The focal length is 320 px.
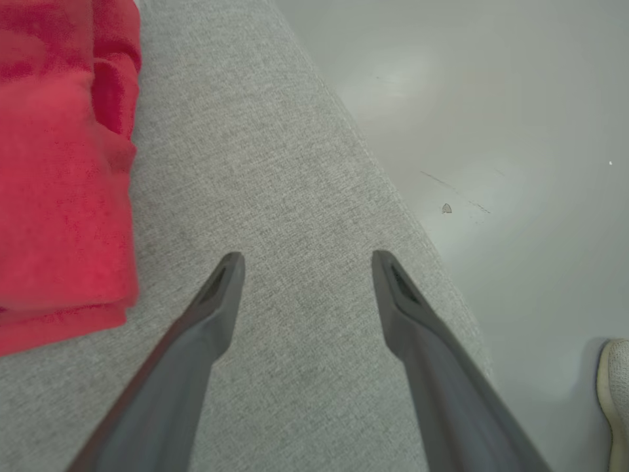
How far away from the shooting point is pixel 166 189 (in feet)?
0.432

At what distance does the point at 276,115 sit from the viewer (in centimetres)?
15.3

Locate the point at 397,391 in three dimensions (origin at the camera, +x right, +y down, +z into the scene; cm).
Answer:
(3.6, 6.8, 14.4)

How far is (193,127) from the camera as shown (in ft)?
0.460

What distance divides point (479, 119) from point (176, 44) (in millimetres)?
215

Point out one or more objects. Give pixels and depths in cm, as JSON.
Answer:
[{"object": "floor", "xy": [530, 130], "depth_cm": 24.8}]

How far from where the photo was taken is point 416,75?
0.877 ft

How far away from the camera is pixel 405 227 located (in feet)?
0.530

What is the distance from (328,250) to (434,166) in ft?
0.439

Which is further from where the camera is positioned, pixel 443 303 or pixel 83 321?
pixel 443 303

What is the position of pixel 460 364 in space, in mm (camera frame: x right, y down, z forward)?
(29, 26, 67)

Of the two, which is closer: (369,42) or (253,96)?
(253,96)

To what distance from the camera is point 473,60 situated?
0.894 feet

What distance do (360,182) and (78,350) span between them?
137mm

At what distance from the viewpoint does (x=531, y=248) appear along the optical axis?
0.850ft

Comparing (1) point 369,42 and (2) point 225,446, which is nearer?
(2) point 225,446

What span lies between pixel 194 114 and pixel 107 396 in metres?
0.119

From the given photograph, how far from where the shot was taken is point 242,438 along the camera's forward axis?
0.124m
